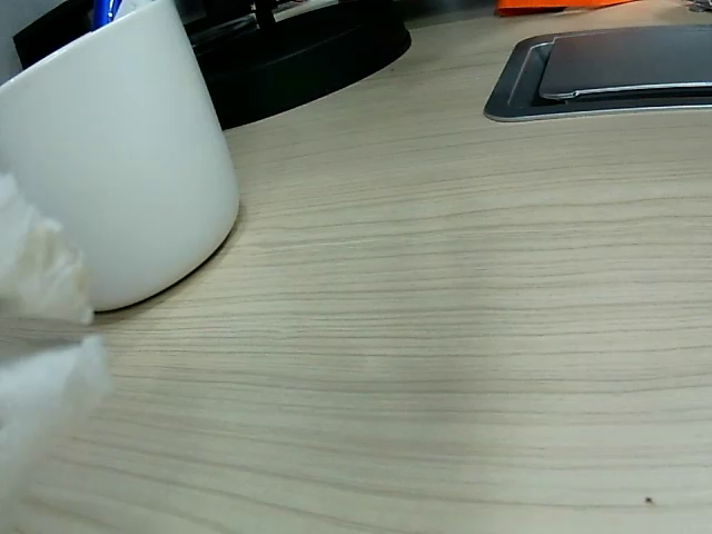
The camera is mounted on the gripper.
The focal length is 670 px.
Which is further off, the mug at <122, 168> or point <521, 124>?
point <521, 124>
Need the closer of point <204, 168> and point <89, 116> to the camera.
point <89, 116>
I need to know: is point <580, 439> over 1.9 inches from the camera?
yep
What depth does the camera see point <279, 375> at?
6.0 inches
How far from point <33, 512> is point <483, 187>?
6.3 inches
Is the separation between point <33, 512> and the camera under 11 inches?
yep
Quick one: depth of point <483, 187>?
7.7 inches
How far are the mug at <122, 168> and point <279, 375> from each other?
3.0 inches
